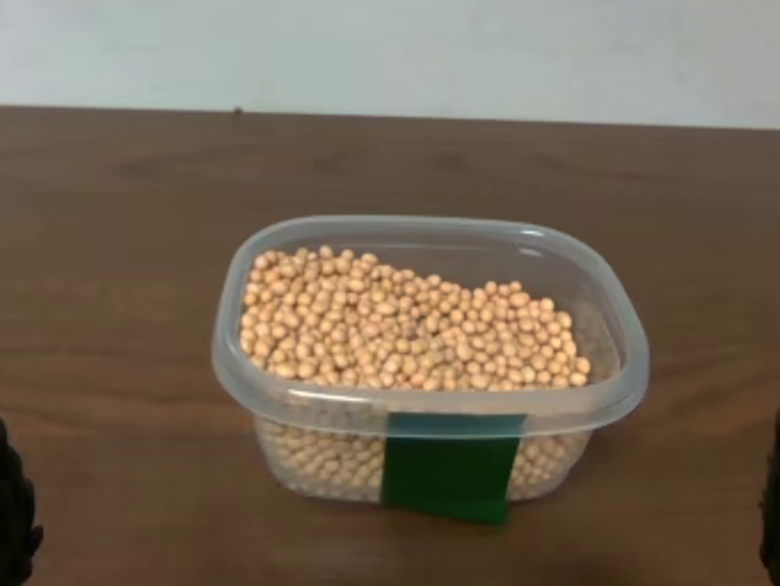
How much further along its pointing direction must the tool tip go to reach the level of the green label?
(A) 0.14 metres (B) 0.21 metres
A
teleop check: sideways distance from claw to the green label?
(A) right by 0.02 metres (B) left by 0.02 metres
A
